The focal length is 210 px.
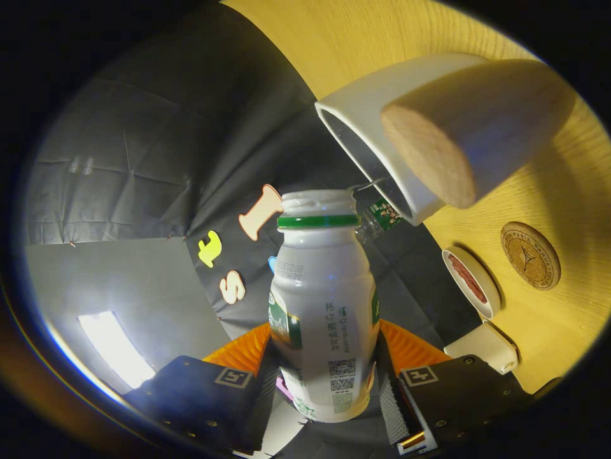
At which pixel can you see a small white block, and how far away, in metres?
(484, 347), 0.261 metres

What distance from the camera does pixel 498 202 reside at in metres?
0.140

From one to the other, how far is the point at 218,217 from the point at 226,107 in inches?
28.83

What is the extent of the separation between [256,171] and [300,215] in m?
1.028

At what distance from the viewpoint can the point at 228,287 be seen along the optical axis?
117.9 centimetres

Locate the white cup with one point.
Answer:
[375,127]

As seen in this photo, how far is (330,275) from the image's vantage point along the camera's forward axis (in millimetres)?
86

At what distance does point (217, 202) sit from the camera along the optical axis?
1208 millimetres

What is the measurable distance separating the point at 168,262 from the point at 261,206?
106.2cm

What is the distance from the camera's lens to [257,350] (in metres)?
0.091

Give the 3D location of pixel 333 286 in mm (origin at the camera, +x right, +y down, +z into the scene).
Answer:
(11, 28, 85)

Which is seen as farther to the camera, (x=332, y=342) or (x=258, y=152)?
(x=258, y=152)

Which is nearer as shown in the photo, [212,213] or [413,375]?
[413,375]

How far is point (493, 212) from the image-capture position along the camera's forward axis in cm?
15.7

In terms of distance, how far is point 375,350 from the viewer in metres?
0.096

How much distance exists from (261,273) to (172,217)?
2.939ft

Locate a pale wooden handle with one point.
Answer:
[458,140]

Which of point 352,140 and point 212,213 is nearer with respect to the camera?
point 352,140

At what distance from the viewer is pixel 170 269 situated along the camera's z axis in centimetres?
139.2

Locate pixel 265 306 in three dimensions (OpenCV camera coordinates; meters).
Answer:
(-0.222, 0.460, 1.016)

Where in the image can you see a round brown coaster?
[530,255]

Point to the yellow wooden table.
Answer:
(579, 190)

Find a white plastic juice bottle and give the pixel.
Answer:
(324, 306)
